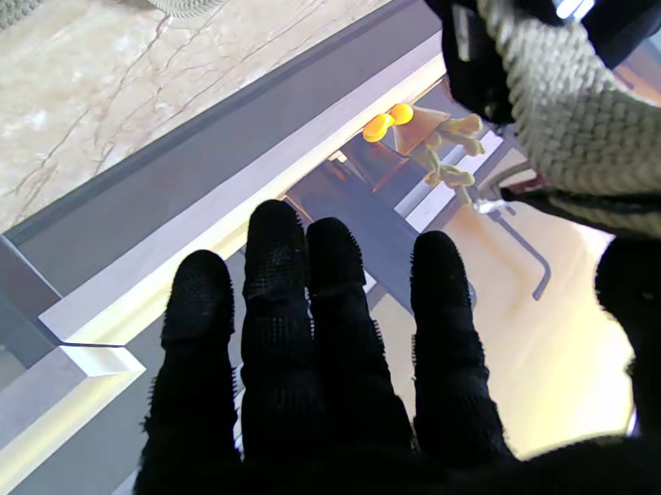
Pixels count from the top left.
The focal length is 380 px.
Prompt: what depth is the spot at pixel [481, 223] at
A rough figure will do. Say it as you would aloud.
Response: Forty-eight centimetres.

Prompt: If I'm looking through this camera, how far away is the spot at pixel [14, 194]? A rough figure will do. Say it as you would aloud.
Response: Thirty-three centimetres.

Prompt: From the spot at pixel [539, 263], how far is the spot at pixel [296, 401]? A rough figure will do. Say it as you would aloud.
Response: Forty-nine centimetres.

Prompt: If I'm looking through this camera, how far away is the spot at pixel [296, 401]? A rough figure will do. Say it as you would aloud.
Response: Eight centimetres.

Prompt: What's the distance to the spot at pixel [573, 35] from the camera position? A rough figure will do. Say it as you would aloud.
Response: Eight centimetres.

